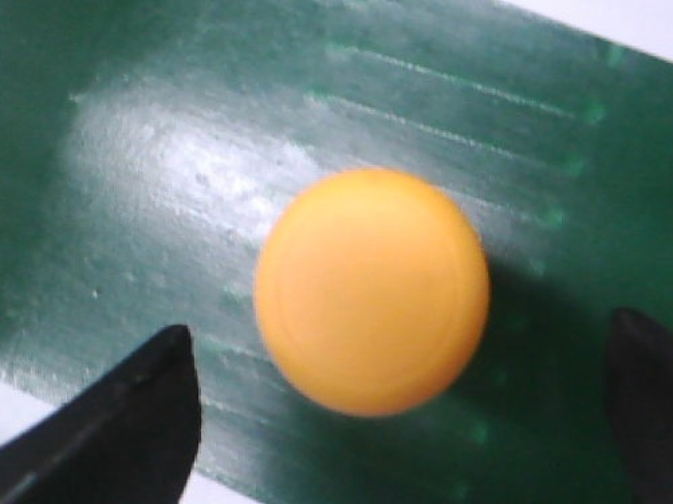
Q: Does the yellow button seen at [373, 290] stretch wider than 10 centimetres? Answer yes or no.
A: no
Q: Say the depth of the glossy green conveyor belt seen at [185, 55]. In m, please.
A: 0.189
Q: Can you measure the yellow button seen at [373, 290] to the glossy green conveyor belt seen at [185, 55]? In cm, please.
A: 10.9
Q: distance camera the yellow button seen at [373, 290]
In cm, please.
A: 11.4
